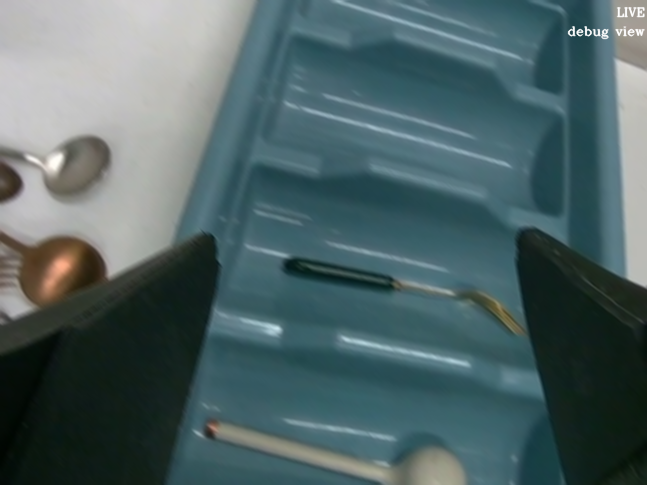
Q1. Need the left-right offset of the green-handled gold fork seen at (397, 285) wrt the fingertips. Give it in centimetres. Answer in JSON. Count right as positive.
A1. {"right_cm": 1.5}

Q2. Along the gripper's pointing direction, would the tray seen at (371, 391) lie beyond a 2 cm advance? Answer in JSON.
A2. {"result": true}

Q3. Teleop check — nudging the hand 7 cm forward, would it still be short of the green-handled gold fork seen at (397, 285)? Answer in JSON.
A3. {"result": true}

